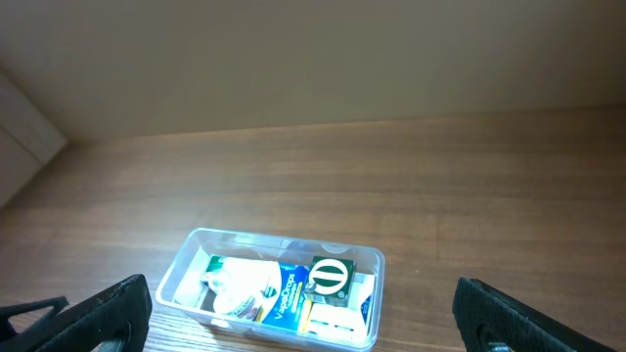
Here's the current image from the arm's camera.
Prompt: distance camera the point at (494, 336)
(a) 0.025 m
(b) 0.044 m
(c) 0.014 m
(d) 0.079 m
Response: d

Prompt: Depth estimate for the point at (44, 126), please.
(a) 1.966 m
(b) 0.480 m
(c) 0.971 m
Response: c

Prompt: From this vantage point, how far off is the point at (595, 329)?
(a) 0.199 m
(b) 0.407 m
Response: b

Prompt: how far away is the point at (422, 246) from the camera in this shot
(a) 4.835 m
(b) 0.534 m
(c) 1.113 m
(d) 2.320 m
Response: b

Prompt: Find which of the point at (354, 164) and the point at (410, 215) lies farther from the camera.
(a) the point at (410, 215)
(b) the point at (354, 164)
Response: b

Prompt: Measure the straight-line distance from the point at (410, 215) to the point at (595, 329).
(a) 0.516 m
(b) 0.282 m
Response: b

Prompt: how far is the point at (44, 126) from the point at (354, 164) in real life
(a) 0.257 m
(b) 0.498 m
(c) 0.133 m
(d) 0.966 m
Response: d

